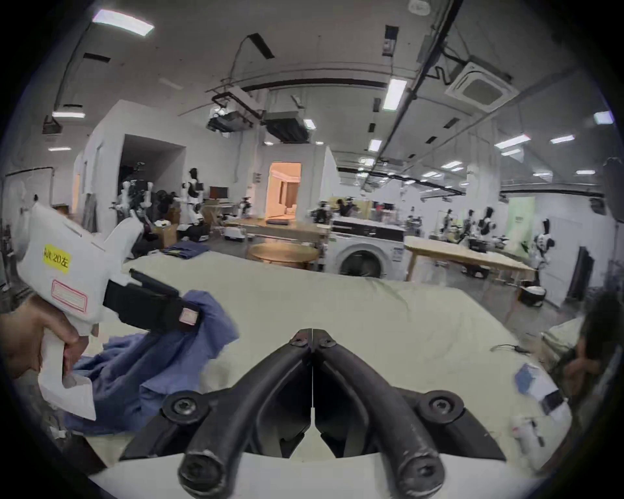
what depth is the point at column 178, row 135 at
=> 3.30 m
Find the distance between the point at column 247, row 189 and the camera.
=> 5.74 m
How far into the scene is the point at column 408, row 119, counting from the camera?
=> 5.62 m
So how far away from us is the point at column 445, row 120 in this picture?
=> 4.74 m
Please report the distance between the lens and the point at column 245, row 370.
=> 0.34 m
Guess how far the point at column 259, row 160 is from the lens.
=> 5.93 m
